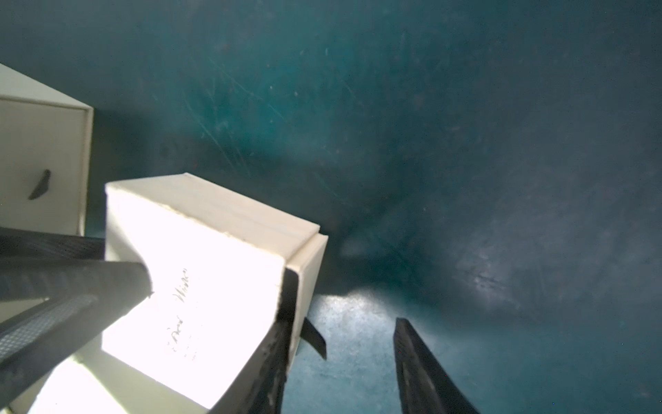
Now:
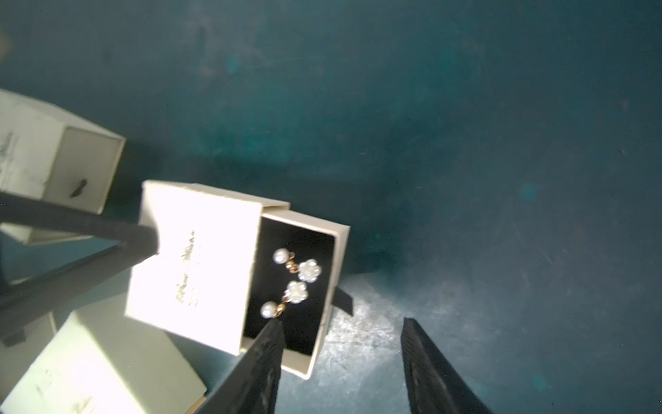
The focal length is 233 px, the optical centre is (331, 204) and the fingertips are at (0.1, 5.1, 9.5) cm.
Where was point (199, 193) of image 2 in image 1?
[190, 221]
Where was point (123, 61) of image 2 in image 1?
out of view
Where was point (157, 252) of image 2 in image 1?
[150, 291]
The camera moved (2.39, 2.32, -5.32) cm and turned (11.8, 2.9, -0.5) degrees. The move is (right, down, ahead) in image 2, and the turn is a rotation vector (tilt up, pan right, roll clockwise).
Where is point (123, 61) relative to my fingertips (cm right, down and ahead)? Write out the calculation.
In image 1: out of view, so can't triangulate
Depth ≈ 18.7 cm
Right of the camera ≈ -16.9 cm
Down from the camera ≈ -10.8 cm
From the fingertips = (right, down, depth) - fingertips = (-16.9, -10.8, 18.7) - (0.1, 5.1, 9.5) = (-17.0, -15.9, 9.2) cm
Between the fingers? no
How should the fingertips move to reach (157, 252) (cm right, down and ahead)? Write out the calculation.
In image 1: (150, 291)
Lens distortion: small
Corrected for the turn = (150, 291) rotated by (-11.8, -2.9, 0.5) degrees = (107, 355)
Disparity in y = 355 - 252 = 103 px
Pixels from centre = 355 - 204 = 151 px
Depth = (focal length · move down - pixels from centre · move ahead) / disparity = (233 · 2.32 - 151 · (-5.32)) / 103 = (540.56 - (-803.32)) / 103 = 1343.88 / 103 = 13.0 cm
Right of the camera ≈ -9.8 cm
Down from the camera ≈ 2.5 cm
From the fingertips = (right, down, depth) - fingertips = (-9.8, 2.5, 13.0) - (0.1, 5.1, 9.5) = (-9.9, -2.6, 3.5) cm
Between the fingers? no
